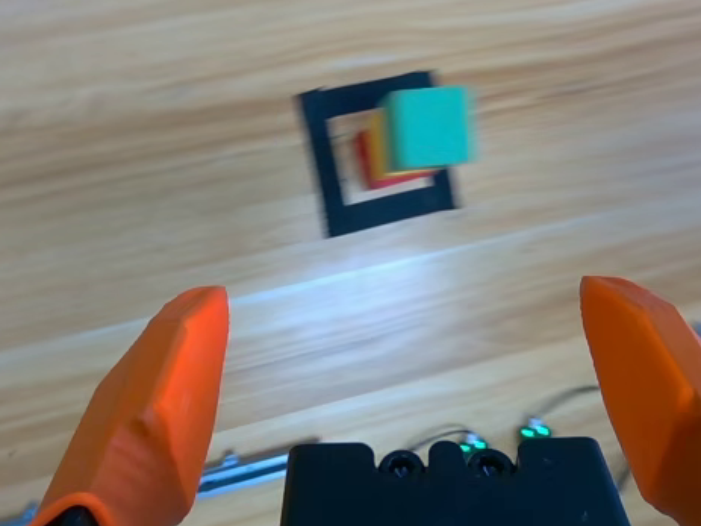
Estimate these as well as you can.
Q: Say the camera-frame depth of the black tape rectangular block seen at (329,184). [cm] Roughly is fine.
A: About 41 cm
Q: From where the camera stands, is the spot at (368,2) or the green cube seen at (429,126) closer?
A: The green cube seen at (429,126)
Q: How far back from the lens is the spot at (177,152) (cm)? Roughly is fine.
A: About 40 cm
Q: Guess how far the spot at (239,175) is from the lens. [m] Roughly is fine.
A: About 0.41 m
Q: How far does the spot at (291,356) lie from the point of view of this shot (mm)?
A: About 423 mm
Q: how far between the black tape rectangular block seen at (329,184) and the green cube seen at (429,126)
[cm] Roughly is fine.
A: About 10 cm
